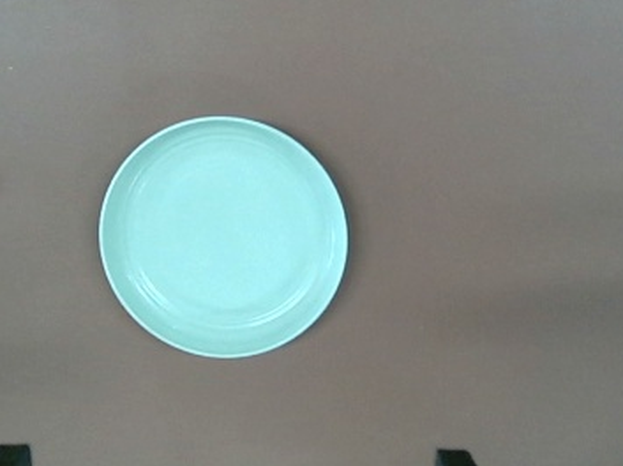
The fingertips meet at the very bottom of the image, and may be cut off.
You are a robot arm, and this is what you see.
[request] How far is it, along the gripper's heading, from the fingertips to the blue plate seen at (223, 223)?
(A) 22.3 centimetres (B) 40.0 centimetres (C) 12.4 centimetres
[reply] (B)
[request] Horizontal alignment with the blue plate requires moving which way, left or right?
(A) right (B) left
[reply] (B)
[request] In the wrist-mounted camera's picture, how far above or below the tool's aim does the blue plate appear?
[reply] 0.8 centimetres up
